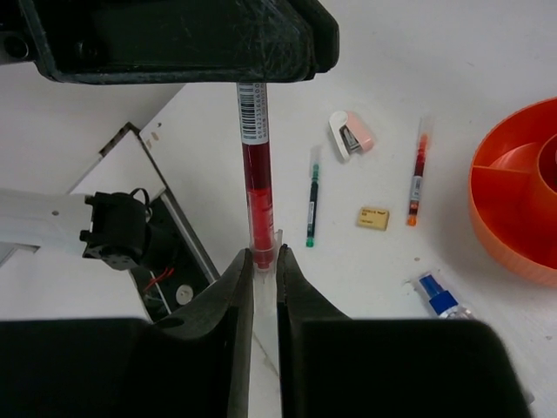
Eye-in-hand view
Q1. Which would the camera see as farther away: pixel (x=94, y=111) or pixel (x=427, y=28)?
A1. pixel (x=94, y=111)

Q2. Now determine: pixel (x=117, y=217) or pixel (x=238, y=326), which is farther from the camera?
A2. pixel (x=117, y=217)

Q3. If you stretched a string from pixel (x=169, y=324) straight to pixel (x=72, y=148), how long would it be? Spell it out.
A3. twenty-nine inches

Q4. Find the real distance, not the image one, between pixel (x=94, y=111) and pixel (x=238, y=326). Spell it out.
A4. twenty-seven inches

Q5. Estimate how far from the lens pixel (x=169, y=324) is. Spell it out.
A5. three inches

